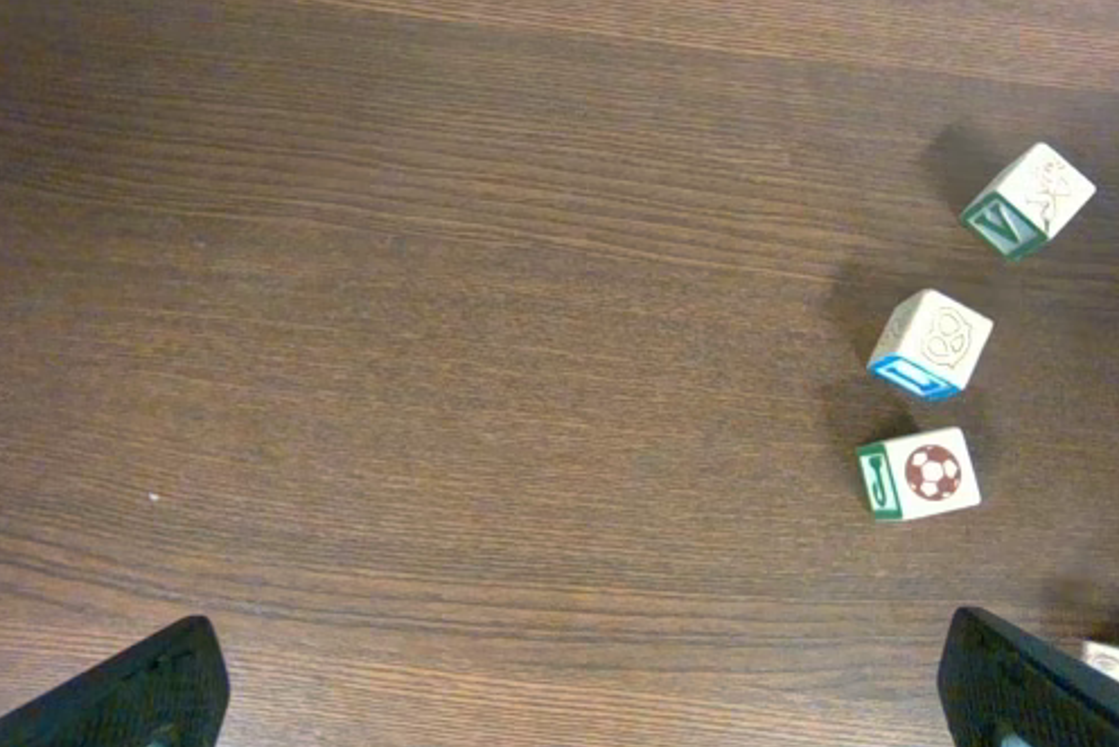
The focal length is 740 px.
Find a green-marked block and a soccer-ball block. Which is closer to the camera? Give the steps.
Green-marked block: pixel (996, 220), depth ≈ 30.5 cm
Soccer-ball block: pixel (919, 479), depth ≈ 27.3 cm
Depths: 27.3 < 30.5
Closer to the camera: soccer-ball block
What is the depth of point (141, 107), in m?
0.327
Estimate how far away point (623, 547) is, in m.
0.297
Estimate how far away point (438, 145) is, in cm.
32.5
